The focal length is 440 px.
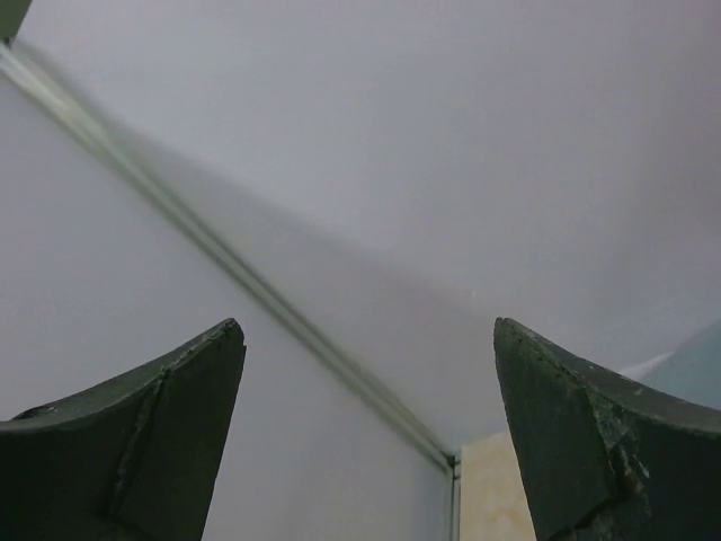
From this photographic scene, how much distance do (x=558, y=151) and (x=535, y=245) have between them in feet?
0.427

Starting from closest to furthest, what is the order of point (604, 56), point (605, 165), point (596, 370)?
point (596, 370), point (604, 56), point (605, 165)

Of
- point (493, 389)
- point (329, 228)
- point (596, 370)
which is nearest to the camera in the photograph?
point (596, 370)

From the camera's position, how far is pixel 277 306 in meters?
0.726

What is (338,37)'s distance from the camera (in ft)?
1.736

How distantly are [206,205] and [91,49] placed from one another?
25.4 cm

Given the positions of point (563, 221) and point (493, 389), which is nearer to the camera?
point (563, 221)

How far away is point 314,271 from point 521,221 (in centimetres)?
31.7

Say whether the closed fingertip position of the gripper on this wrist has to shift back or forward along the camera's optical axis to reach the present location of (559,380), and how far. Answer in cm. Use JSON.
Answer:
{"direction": "back", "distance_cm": 5.3}

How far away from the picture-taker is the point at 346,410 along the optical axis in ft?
2.425

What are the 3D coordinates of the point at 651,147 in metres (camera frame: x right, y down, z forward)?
(0.339, -0.147, 0.518)

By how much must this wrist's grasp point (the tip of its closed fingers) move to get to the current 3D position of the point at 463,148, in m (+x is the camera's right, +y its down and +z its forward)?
(0.124, -0.176, 0.413)

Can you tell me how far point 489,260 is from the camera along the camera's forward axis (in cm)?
63.4

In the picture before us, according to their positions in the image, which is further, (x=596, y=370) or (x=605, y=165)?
(x=605, y=165)

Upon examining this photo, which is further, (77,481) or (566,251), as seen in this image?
(566,251)

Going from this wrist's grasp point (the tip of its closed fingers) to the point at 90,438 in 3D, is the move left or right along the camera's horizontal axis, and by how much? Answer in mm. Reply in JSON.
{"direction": "left", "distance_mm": 44}

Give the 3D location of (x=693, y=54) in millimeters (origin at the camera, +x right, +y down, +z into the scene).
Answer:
(349, -231, 466)

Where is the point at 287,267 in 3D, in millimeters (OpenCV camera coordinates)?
(-126, -6, 708)

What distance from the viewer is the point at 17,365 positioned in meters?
0.437

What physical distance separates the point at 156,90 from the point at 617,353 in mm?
776

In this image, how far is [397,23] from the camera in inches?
20.08

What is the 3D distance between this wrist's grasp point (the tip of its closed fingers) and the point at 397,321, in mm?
577

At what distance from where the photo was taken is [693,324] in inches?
24.30

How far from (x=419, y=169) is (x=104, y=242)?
0.430 metres

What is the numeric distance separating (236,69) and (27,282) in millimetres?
355

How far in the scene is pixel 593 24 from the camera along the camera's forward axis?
1.545 ft

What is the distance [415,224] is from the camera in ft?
2.063
